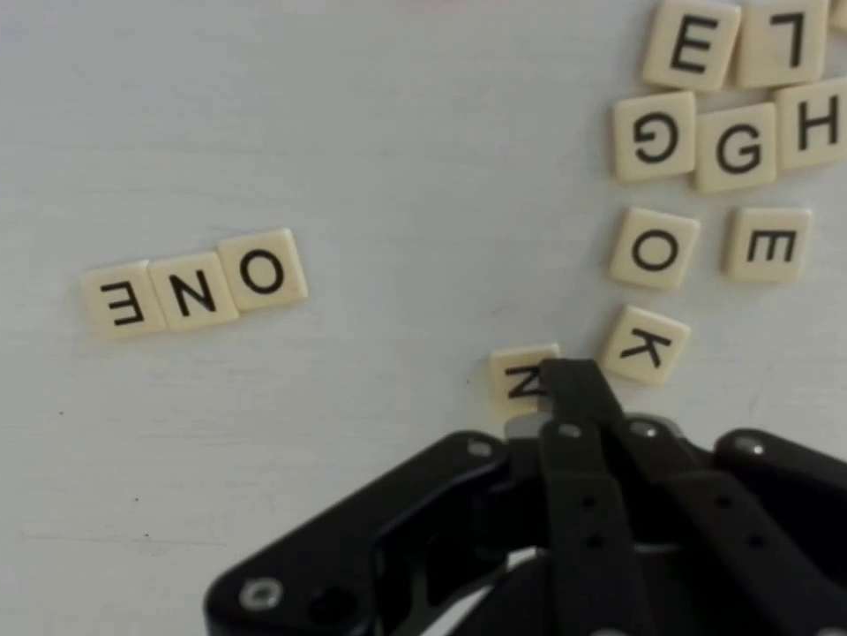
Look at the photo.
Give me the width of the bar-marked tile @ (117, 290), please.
0.8in
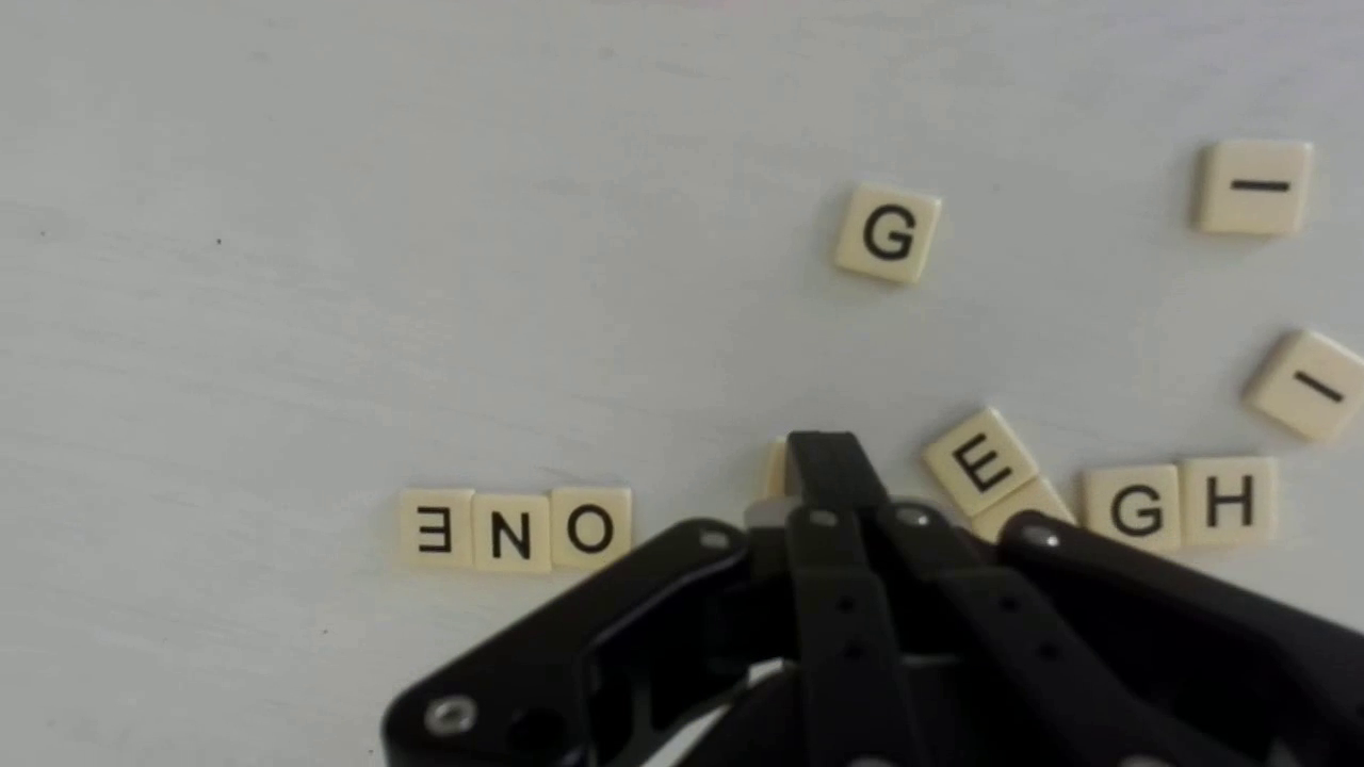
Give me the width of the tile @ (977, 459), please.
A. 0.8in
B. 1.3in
A
